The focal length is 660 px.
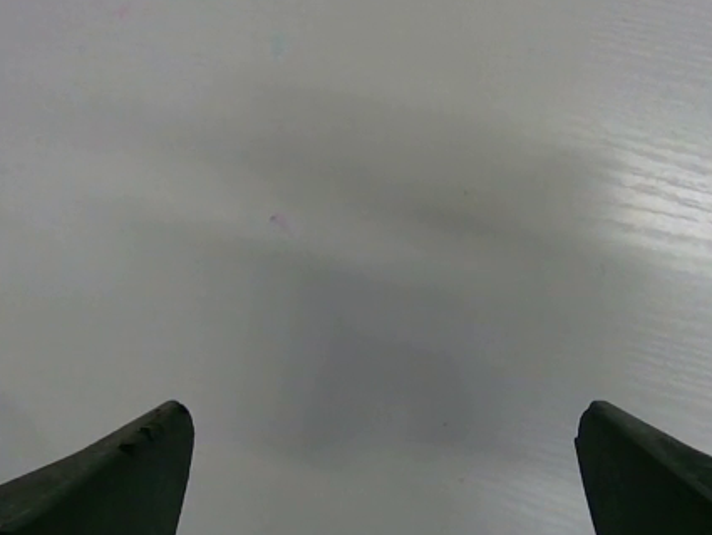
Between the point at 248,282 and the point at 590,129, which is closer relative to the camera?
the point at 590,129

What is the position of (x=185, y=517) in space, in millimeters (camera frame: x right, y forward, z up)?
(-79, 300, -115)

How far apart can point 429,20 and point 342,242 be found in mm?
88

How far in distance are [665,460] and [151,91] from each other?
0.822 feet

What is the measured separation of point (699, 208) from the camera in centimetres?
22.3

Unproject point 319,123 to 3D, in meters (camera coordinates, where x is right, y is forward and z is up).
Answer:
(-0.014, 0.263, 0.056)

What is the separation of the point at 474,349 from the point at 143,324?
0.15 m

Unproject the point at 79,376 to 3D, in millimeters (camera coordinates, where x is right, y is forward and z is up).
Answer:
(-129, 310, -51)

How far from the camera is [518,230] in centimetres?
24.3

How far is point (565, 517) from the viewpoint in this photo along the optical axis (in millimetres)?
246

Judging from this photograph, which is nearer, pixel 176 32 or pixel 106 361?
pixel 176 32

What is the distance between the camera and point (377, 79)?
0.834 ft

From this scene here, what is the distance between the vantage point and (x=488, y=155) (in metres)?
0.24

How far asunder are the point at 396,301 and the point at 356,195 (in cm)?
4.4

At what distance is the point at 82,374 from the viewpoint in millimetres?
309

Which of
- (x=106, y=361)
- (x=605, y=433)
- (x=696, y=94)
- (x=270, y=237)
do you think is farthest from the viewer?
(x=106, y=361)

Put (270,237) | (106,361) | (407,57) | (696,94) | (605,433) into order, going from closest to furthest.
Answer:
(605,433), (696,94), (407,57), (270,237), (106,361)

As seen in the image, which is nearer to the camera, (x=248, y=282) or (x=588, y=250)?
(x=588, y=250)

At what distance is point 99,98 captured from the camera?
292 millimetres

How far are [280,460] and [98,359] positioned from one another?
9.8cm

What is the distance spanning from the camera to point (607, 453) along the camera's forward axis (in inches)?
4.87

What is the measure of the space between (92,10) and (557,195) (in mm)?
207

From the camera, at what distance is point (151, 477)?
12.1 cm
